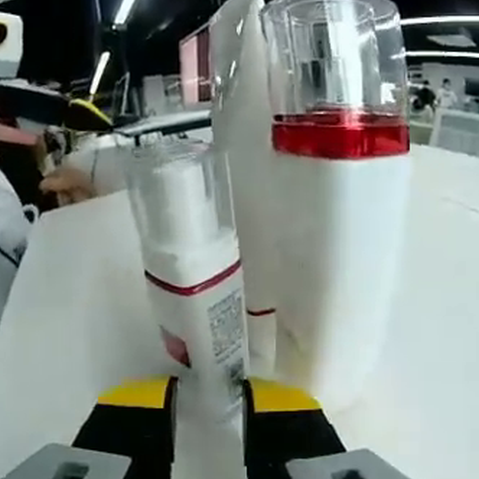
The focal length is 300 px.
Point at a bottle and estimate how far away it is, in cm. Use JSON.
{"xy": [179, 179], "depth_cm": 9.1}
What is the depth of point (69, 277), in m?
0.28
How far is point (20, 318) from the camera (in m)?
0.22
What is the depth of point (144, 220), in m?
0.10
